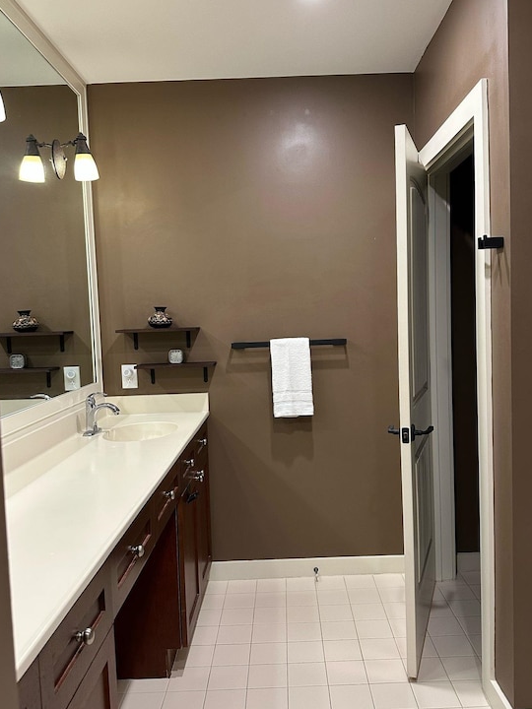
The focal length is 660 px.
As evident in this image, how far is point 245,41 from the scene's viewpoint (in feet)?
9.24

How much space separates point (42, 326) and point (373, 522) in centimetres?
193

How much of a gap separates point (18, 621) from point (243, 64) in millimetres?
2682

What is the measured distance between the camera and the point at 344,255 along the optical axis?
3.34m

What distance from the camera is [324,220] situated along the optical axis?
10.9 ft

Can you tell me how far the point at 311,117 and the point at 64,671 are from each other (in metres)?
2.78

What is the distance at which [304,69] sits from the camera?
125 inches

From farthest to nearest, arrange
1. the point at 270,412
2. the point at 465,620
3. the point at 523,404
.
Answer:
1. the point at 270,412
2. the point at 465,620
3. the point at 523,404

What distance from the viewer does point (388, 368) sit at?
133 inches

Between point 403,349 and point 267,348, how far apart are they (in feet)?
3.48

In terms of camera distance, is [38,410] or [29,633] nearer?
[29,633]

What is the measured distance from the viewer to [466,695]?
2.33 meters

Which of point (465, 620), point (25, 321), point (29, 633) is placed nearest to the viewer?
point (29, 633)

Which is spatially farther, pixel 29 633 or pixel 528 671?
pixel 528 671

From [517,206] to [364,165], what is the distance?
148 centimetres

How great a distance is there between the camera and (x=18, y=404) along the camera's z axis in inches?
92.1

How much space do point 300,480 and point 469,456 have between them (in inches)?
35.8

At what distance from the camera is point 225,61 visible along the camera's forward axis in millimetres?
3037

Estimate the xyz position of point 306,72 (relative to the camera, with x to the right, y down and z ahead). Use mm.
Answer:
(202, -1388, 3221)

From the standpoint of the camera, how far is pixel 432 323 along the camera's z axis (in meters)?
3.20

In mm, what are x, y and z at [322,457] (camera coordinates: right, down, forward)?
(293, 531, 3397)

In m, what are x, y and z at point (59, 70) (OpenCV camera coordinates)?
(-0.90, -1.24, 2.88)
